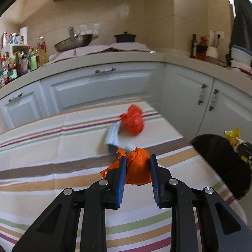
<question>For this photo, is the crumpled orange plastic bag located at x=136, y=168 or the spot at pixel x=207, y=76 closer to the camera?</question>
<answer>crumpled orange plastic bag located at x=136, y=168</answer>
<question>How far back from the lens is the striped table located at x=39, y=155? Measure in cm.</question>
<answer>23.3</answer>
<question>camera to the spot at pixel x=40, y=143 distance pls
Measure in cm.</question>
<answer>26.7</answer>
<question>how much behind the spot at pixel x=189, y=171 is the spot at pixel x=200, y=84
Measure in cm.</question>
<answer>32.1</answer>
<question>The spot at pixel x=157, y=49 — depth? Measure in cm.</question>
<answer>90.1</answer>
